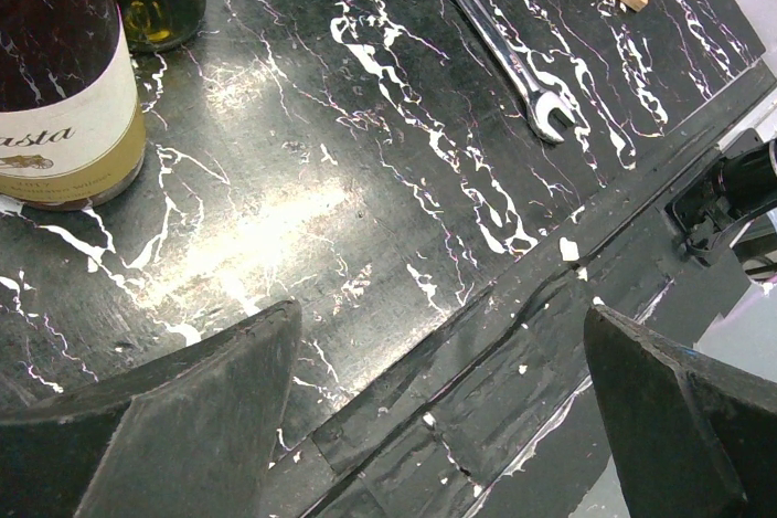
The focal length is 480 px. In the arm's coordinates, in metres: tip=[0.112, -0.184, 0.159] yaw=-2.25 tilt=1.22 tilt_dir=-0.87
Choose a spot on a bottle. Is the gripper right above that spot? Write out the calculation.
Bottle: at (65, 109)
Spot straight below the gripper: (329, 355)
Offset right in the image ≈ -0.120 m
Offset up in the image ≈ 0.070 m
Image right, in the arm's axes = (cos(yaw), sin(yaw)) = (cos(-2.25), sin(-2.25)) = (-0.628, -0.778)
Image up, in the arm's axes = (-sin(yaw), cos(yaw)) = (0.778, -0.628)
Move = offset right * image right + offset up * image up = -0.120 * (-0.628, -0.778) + 0.070 * (0.778, -0.628) = (0.130, 0.049) m
Target = tip + move = (0.112, -0.184) + (0.130, 0.049) = (0.242, -0.135) m
Distance to move = sqrt(0.130^2 + 0.049^2) = 0.139 m
Lined up (within 0.02 m)? 0.139 >= 0.02, so no
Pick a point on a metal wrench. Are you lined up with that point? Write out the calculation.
Metal wrench: at (543, 101)
Spot straight below the gripper: (329, 355)
Offset right in the image ≈ 0.159 m
Offset up in the image ≈ 0.213 m
Image right, in the arm's axes = (cos(yaw), sin(yaw)) = (cos(-2.25), sin(-2.25)) = (-0.628, -0.778)
Image up, in the arm's axes = (-sin(yaw), cos(yaw)) = (0.778, -0.628)
Move = offset right * image right + offset up * image up = 0.159 * (-0.628, -0.778) + 0.213 * (0.778, -0.628) = (0.066, -0.257) m
Target = tip + move = (0.112, -0.184) + (0.066, -0.257) = (0.178, -0.441) m
Distance to move = sqrt(0.066^2 + (-0.257)^2) = 0.265 m
Lined up (within 0.02 m)? 0.265 >= 0.02, so no
